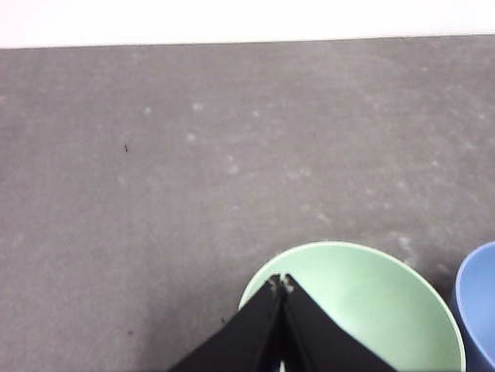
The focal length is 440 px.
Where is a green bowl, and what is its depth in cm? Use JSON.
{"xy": [378, 298], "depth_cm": 35.0}
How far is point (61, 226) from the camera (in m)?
0.435
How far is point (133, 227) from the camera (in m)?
0.442
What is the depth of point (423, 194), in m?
0.520
